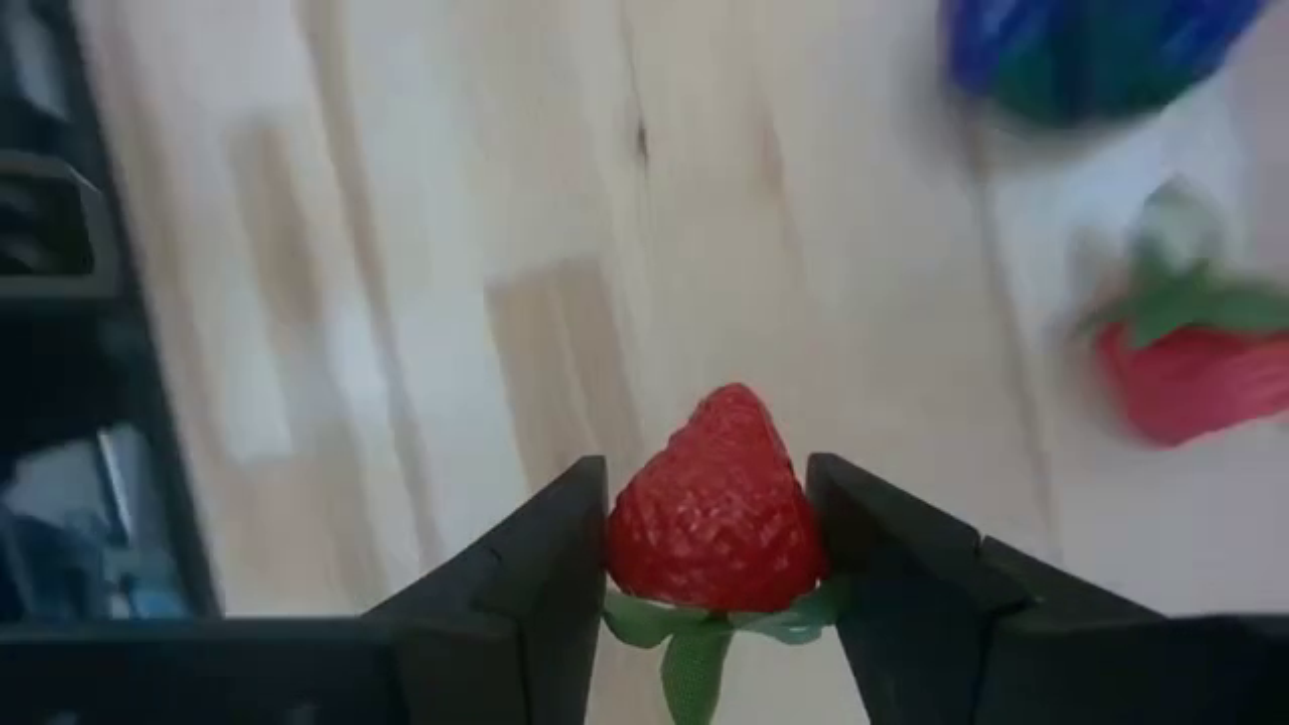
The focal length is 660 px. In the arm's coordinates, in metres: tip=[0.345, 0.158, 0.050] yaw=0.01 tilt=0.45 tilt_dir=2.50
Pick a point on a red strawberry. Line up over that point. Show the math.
Red strawberry: at (713, 526)
Where the gripper would land: (709, 477)
Error right in the picture ≈ 0.007 m
Error up in the picture ≈ -0.001 m
Picture right, in the arm's axes = (cos(yaw), sin(yaw)) = (cos(0.01), sin(0.01)) = (1.000, 0.010)
Picture up, in the arm's axes = (-sin(yaw), cos(yaw)) = (-0.010, 1.000)
Move = error right × picture right + error up × picture up = 0.007 × (1.000, 0.010) + (-0.001) × (-0.010, 1.000) = (0.007, -0.001) m
New position = tip + move = (0.345, 0.158) + (0.007, -0.001) = (0.352, 0.157) m
Length of the move = √(0.007² + (-0.001)²) = 0.007 m
Lined up already (within 0.02 m)? 0.007 < 0.02, so yes
